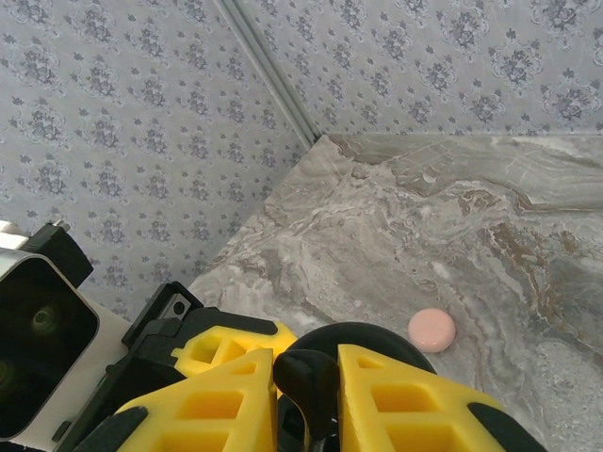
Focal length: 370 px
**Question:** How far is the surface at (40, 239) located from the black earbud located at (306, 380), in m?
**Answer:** I'd say 0.102 metres.

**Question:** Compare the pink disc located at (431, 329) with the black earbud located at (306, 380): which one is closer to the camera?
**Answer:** It's the black earbud.

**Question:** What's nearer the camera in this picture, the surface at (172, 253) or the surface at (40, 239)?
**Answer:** The surface at (40, 239) is nearer the lens.

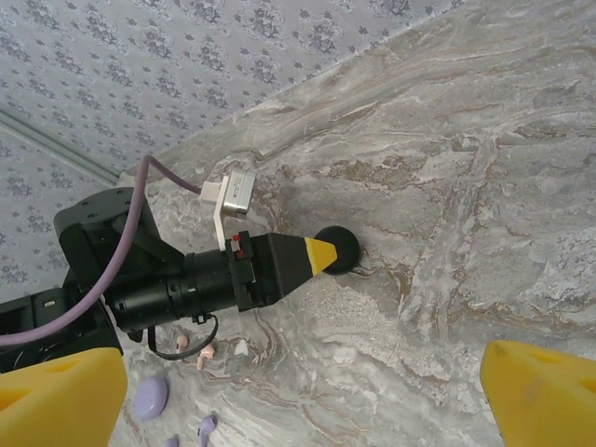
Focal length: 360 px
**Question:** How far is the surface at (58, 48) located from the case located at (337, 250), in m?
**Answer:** I'd say 0.606 metres.

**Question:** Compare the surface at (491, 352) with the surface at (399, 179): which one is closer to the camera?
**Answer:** It's the surface at (491, 352).

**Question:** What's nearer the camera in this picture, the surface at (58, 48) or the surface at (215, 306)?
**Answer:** The surface at (215, 306) is nearer the lens.

